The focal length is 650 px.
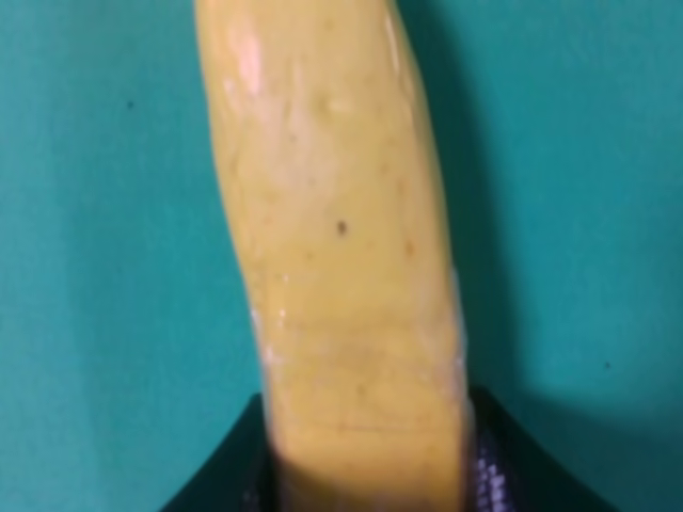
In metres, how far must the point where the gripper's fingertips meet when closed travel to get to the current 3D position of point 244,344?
0.03

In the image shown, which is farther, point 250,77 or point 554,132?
point 554,132

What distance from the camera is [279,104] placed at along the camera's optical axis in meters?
0.09

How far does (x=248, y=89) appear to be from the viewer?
9.4cm

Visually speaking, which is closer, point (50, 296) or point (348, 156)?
point (348, 156)

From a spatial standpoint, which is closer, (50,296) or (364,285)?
(364,285)

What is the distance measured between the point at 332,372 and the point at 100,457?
6.4 cm

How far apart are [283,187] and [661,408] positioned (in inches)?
3.51

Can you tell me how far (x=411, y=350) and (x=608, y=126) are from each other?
0.187 ft

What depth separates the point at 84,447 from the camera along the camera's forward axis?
0.447ft

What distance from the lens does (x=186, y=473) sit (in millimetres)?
136

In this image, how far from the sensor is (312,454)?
0.342 feet

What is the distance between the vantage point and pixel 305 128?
9.4 cm

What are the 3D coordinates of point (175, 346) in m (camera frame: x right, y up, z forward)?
(-0.034, -0.018, 0.132)

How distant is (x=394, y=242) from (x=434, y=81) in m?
0.04

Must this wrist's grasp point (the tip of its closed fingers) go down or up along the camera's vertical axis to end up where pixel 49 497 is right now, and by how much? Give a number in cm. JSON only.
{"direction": "down", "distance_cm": 2.1}

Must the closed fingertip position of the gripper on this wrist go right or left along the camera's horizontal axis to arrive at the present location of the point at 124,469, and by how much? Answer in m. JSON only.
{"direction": "left", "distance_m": 0.034}

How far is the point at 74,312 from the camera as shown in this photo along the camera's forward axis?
0.432 ft

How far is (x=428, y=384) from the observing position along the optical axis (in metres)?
0.10

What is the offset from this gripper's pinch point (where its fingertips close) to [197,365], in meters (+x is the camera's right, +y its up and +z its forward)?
(-0.032, 0.008, 0.012)

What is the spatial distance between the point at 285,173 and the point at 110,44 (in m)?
0.05

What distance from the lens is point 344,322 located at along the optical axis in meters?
0.10

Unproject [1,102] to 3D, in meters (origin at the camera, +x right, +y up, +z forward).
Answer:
(-0.064, 0.029, 0.123)

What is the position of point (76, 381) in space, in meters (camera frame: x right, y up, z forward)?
(-0.055, -0.025, 0.134)
